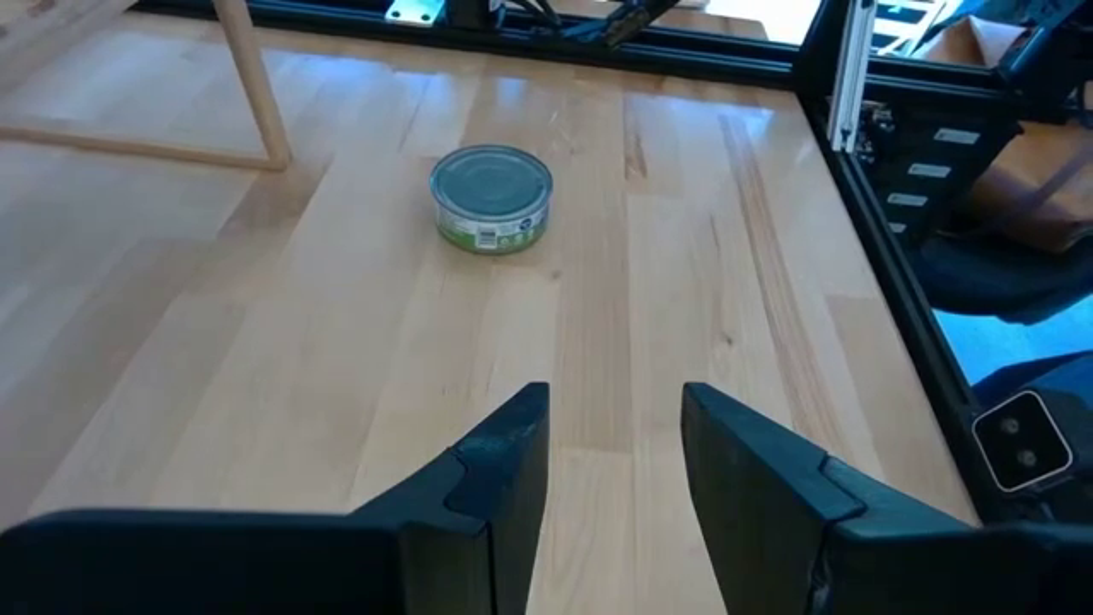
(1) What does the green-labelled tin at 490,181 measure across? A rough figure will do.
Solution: I'd estimate 8 centimetres.
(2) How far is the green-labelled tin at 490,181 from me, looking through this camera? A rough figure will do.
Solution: Around 38 centimetres.
